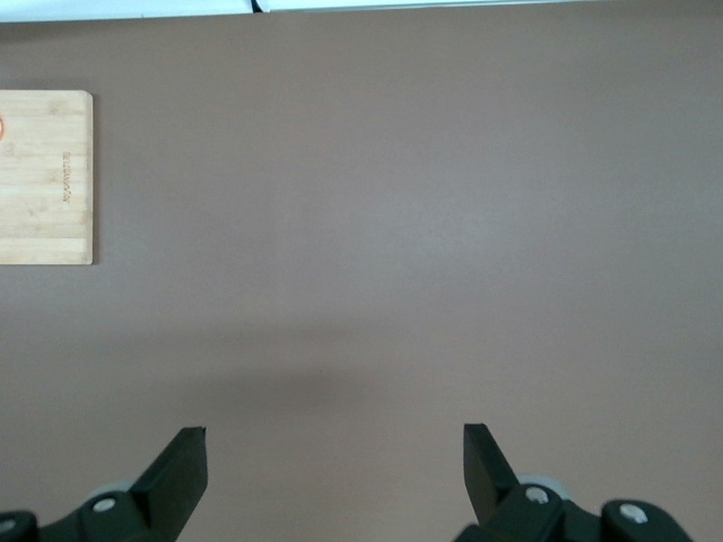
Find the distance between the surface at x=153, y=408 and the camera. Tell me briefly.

Around 60.4 cm.

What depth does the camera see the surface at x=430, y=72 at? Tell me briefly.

I'd say 59.6 cm.

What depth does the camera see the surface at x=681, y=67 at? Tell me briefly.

I'd estimate 58.9 cm.

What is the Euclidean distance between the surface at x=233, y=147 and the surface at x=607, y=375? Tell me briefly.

About 60.1 cm, straight-line.

